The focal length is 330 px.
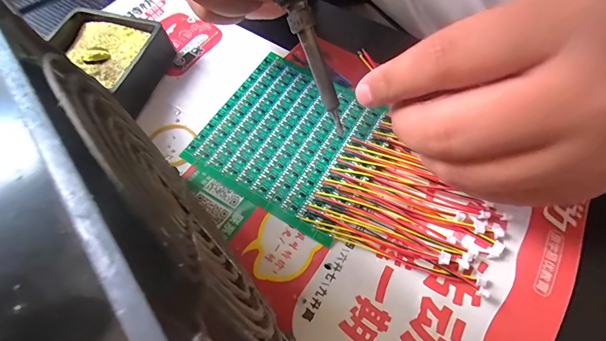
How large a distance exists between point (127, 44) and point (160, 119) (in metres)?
0.059

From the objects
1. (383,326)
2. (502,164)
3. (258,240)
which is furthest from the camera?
(258,240)

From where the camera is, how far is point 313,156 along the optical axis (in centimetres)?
19.1

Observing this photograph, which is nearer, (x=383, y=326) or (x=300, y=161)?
(x=383, y=326)

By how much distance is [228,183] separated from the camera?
0.605ft

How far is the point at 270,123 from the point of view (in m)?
0.201

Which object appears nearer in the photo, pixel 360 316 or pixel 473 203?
pixel 360 316

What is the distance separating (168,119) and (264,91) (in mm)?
64

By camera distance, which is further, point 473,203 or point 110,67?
point 110,67

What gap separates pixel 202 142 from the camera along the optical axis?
194mm

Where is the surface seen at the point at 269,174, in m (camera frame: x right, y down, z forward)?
(-0.019, 0.002, 0.186)

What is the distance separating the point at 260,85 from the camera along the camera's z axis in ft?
0.696

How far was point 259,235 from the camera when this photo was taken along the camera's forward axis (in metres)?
0.173

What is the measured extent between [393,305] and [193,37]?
225mm

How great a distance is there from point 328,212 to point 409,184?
48 mm

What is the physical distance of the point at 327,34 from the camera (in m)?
0.317

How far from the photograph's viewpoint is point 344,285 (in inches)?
6.22

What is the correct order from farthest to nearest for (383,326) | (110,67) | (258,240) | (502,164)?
(110,67)
(258,240)
(383,326)
(502,164)

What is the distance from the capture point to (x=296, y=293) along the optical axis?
158mm

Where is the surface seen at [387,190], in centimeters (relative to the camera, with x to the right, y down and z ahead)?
(4.7, 1.1, 18.2)

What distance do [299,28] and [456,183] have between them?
101 mm

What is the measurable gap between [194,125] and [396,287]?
15.4 centimetres

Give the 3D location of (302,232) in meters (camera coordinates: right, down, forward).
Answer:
(0.000, 0.033, 0.174)
